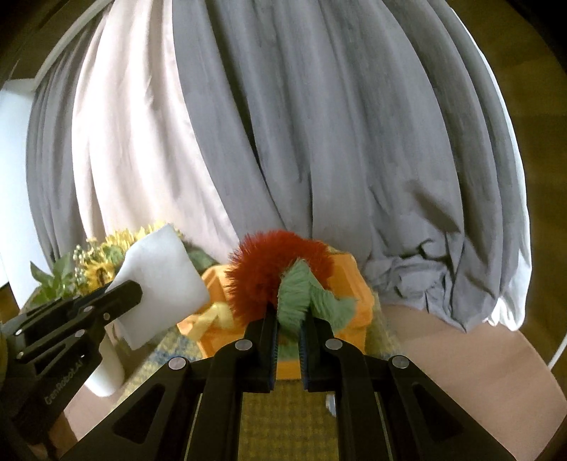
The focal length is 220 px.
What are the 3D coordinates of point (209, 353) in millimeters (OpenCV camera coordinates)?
(-124, 175, 303)

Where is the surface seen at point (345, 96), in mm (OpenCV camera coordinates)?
(110, -276, 334)

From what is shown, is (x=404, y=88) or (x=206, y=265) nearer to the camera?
(x=404, y=88)

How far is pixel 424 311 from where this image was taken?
16.24 inches

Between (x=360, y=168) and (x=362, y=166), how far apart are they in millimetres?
21

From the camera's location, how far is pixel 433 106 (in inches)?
10.25

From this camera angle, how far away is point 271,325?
0.291ft

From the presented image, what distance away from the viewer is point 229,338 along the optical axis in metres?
0.288

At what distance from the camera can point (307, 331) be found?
0.268 feet

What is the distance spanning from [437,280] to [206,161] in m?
0.600

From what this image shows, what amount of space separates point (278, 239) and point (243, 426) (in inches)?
11.27

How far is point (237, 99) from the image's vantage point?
0.366m

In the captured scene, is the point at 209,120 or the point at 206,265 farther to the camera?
the point at 206,265

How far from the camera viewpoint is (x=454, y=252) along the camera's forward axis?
1.177ft

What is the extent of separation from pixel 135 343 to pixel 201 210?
0.420 metres

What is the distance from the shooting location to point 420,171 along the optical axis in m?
0.324

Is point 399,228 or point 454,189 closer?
point 454,189
